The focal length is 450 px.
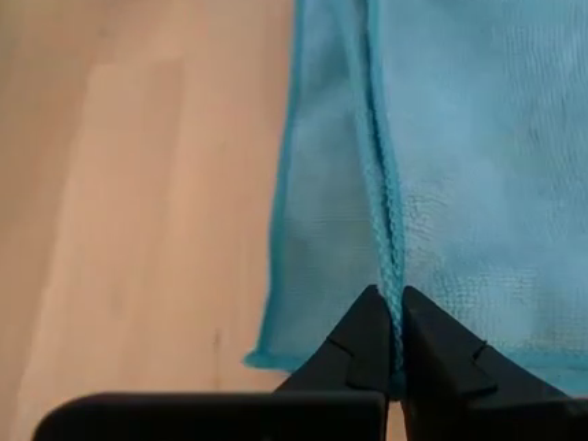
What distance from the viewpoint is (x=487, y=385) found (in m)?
0.06

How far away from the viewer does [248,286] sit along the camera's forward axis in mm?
172

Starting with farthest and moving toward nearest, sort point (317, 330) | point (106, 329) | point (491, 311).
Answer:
point (106, 329) > point (317, 330) > point (491, 311)

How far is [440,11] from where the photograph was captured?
0.579 feet

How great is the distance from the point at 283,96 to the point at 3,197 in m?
0.13

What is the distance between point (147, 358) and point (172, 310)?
0.062ft

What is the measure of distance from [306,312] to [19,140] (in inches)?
6.25

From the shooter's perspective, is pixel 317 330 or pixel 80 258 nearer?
pixel 317 330

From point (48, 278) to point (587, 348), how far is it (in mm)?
198

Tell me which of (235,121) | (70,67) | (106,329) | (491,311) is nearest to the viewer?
(491,311)

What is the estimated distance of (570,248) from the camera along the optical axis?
135mm

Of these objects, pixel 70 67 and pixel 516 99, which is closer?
pixel 516 99

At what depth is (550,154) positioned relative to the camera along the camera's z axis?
14.8cm

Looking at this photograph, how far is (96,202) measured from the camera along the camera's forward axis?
0.20 metres

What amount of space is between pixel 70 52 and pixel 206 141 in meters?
0.09

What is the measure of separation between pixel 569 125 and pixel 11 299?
0.735 feet

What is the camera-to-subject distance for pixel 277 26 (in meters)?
0.22

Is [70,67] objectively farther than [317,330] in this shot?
Yes

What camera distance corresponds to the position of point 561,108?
15.1 centimetres

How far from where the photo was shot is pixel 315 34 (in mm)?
195

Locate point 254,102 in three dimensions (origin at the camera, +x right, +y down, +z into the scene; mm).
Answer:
(-17, -53, 204)

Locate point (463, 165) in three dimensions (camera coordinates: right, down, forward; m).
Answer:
(0.060, -0.020, 0.151)

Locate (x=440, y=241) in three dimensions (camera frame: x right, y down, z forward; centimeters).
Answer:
(4.8, 0.7, 14.0)
